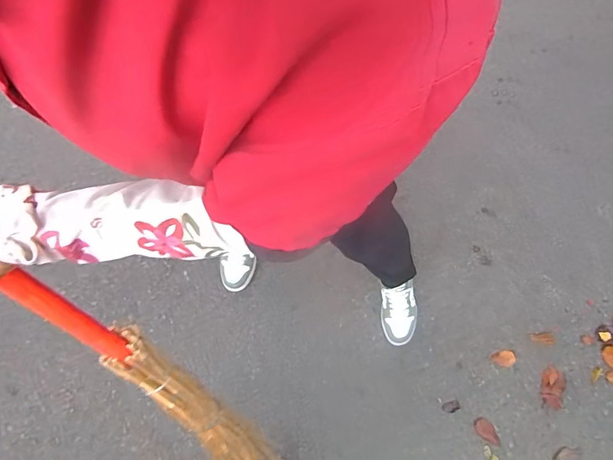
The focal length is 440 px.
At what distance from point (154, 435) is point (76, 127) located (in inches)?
40.06

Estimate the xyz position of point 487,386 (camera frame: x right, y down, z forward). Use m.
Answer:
(0.452, 0.390, 1.070)

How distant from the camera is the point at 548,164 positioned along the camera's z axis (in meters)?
1.264

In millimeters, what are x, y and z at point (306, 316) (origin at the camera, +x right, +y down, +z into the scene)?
(4, 224, 1160)

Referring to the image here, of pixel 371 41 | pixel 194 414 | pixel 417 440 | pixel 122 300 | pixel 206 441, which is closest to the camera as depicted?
pixel 371 41

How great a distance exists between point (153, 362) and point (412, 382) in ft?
2.360

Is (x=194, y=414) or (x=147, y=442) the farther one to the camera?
(x=147, y=442)

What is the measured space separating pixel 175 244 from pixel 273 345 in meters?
0.817

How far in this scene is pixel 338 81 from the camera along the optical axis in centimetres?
14.6

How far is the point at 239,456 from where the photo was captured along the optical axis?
77.1 cm

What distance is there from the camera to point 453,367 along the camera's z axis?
109.5cm

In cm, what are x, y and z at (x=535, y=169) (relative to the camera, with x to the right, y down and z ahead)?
(68.9, -18.3, 126.1)

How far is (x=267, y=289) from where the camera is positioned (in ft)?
3.877

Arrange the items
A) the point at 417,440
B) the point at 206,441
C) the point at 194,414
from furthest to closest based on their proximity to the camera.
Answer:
the point at 417,440
the point at 206,441
the point at 194,414

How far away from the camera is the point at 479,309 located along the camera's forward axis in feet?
3.729

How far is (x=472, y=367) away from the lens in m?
1.090

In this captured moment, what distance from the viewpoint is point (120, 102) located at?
0.675 feet

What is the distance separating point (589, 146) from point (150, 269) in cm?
133.8

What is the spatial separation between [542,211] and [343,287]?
2.047 feet

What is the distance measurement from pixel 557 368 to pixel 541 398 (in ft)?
0.287

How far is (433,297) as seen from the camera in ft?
3.772

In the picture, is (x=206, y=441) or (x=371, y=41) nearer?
(x=371, y=41)

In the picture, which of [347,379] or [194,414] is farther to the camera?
[347,379]
